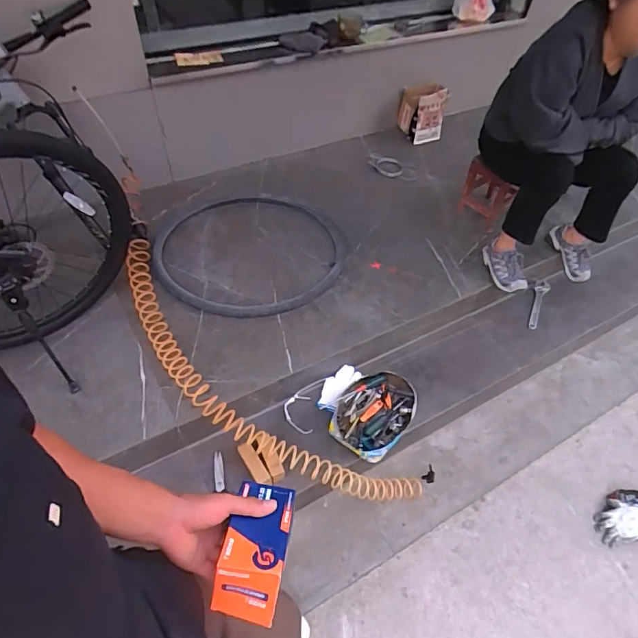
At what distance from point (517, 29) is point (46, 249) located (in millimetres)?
1960

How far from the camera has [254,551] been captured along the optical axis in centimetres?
54.3

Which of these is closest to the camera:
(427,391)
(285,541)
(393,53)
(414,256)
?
(285,541)

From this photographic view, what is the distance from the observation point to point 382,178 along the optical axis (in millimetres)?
2182

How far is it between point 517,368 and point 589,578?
0.71 meters

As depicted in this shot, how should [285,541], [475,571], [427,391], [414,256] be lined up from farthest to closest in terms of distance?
1. [414,256]
2. [427,391]
3. [475,571]
4. [285,541]

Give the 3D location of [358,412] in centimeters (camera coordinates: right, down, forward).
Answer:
(13.0, 31.3, 151.9)

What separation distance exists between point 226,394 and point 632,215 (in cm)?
182.7

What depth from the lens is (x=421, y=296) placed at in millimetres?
1743

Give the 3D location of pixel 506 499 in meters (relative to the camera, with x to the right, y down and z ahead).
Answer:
(0.626, 0.609, 1.502)

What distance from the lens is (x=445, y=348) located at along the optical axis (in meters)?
1.74

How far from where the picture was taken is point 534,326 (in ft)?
5.92

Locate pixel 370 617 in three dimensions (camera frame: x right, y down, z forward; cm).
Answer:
(14.8, 85.9, 127.6)

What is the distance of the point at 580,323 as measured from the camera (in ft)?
5.78

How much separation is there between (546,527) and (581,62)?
53.76 inches

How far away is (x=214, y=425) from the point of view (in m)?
1.37

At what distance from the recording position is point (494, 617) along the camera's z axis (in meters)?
1.28

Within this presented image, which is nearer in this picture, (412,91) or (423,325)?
(423,325)

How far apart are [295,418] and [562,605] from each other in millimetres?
982

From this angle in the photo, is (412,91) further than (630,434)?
Yes

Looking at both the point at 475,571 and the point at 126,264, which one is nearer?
the point at 475,571

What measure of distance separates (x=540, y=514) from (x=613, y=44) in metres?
1.37

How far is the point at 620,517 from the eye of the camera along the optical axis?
1.42 meters
